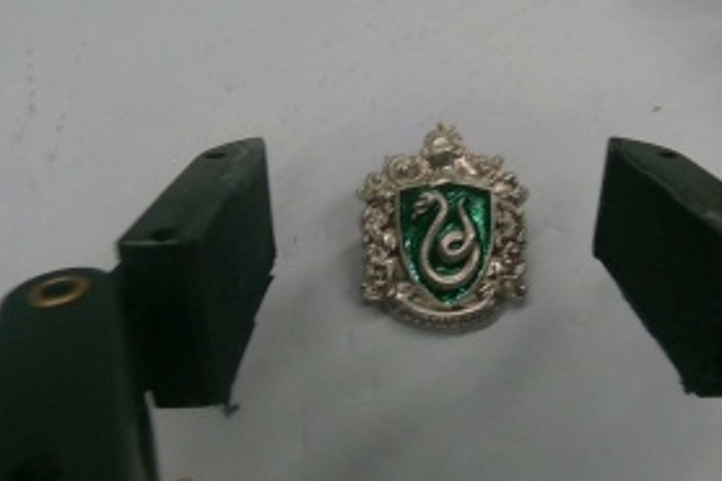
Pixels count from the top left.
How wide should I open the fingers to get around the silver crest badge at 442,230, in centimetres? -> 3.1 centimetres
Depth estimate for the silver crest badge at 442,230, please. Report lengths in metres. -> 0.103 metres
